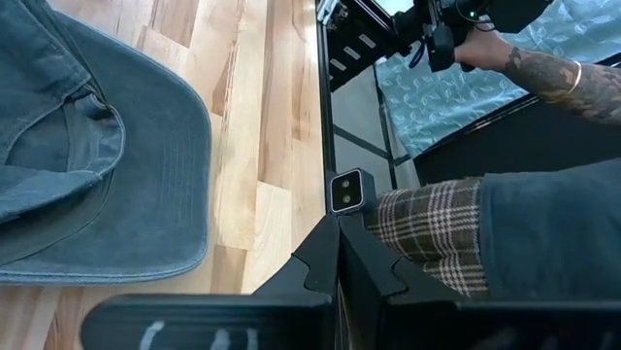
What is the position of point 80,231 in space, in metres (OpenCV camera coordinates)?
(-0.132, 0.030, 0.176)

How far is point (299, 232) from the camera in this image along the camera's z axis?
33.4 centimetres

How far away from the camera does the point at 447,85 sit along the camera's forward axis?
2302 millimetres

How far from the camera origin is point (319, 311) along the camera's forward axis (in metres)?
0.034

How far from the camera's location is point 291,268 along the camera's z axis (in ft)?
0.220

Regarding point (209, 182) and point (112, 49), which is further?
point (209, 182)

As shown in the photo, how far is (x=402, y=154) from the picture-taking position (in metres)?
2.538

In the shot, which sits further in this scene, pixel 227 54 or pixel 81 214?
pixel 227 54

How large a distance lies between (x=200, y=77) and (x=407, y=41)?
0.570m

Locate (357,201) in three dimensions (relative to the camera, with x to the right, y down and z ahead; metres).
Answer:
(0.048, 0.025, 0.342)

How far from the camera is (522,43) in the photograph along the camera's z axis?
1.952 m

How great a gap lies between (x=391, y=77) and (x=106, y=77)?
2.761 metres

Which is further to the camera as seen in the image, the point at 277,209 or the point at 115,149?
the point at 277,209

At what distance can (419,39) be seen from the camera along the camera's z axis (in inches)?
28.52

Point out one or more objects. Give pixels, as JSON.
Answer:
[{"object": "plaid garment", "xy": [426, 233]}]

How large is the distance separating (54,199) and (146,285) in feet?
0.283

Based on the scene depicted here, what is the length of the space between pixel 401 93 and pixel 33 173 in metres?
2.681

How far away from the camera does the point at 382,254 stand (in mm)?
76
